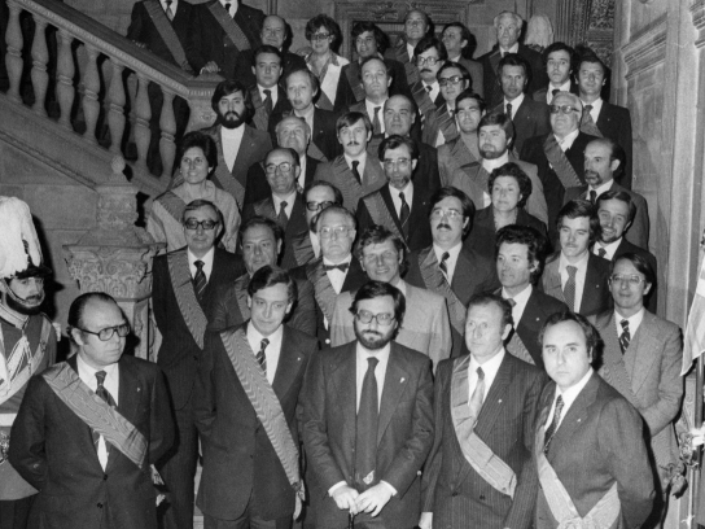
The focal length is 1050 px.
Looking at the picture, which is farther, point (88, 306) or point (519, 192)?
point (519, 192)

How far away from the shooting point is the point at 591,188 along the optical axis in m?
6.74

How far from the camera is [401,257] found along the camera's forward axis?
226 inches

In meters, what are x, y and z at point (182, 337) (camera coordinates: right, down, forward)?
(-0.99, 0.43, 6.16)

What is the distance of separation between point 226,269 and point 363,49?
3.39 m

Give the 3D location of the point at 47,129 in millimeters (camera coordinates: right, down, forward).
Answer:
(-2317, -1029, 8051)

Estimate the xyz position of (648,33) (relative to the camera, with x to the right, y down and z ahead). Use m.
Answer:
(1.96, -1.53, 6.90)

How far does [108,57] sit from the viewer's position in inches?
336

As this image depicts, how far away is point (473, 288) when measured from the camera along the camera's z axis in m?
6.01

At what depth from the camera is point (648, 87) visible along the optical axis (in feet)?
23.1

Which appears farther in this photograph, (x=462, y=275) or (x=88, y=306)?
(x=462, y=275)

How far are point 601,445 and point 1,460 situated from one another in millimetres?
2694

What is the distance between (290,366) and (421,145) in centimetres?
254

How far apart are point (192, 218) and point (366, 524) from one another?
2.21m

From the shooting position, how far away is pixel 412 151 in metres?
6.95

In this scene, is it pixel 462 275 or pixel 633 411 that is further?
pixel 462 275

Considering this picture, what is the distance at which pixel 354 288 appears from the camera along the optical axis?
5.86 metres

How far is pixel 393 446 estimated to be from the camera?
4910 millimetres

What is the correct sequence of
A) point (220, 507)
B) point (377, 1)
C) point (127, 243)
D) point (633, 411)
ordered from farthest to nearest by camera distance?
point (377, 1) → point (127, 243) → point (220, 507) → point (633, 411)

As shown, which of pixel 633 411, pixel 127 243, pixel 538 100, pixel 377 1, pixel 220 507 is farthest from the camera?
pixel 377 1

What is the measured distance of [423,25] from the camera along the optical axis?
30.5 ft

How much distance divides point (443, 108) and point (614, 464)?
173 inches

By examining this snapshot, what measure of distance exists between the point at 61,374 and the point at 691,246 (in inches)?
142
